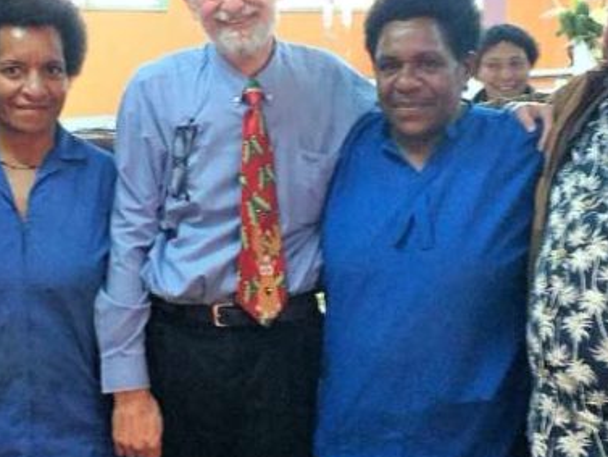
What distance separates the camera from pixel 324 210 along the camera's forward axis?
204 centimetres

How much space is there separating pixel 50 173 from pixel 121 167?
5.1 inches

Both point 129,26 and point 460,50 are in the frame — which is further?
point 129,26

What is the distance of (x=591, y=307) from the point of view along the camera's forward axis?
1665 mm

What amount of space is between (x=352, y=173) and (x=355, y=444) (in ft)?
1.57

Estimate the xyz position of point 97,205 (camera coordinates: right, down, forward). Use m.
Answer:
(-0.38, -0.04, 2.04)

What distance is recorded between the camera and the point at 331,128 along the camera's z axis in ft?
6.87

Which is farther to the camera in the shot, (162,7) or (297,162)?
(162,7)

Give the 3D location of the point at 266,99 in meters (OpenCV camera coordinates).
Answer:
(-0.07, -0.23, 2.02)

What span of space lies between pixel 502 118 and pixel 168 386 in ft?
2.50

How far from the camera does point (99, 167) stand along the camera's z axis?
206 centimetres

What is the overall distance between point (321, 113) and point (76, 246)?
51 cm

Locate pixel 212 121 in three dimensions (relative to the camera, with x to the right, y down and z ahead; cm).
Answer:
(-17, -19, 200)

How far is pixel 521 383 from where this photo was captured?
1.92 meters

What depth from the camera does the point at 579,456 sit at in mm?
1701

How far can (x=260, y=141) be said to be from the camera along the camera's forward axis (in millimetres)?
1993

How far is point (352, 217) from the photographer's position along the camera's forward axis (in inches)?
77.3

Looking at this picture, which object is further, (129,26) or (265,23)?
(129,26)

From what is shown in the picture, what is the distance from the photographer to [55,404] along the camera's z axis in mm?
1972

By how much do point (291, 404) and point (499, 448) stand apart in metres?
0.37

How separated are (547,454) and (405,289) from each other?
0.35 meters
